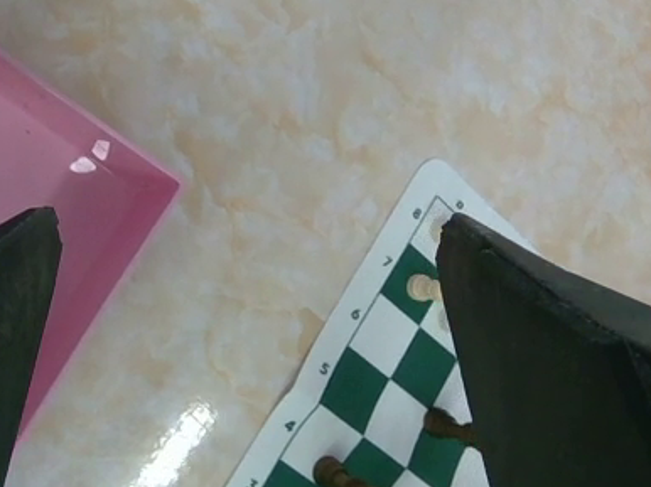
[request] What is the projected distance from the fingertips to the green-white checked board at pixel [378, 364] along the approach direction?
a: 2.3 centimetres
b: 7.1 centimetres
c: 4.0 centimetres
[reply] b
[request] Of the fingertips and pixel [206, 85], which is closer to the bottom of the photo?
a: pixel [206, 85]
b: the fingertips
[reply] b
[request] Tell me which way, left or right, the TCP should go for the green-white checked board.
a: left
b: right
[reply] b
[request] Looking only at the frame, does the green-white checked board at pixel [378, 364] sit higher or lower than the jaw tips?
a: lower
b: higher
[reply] a
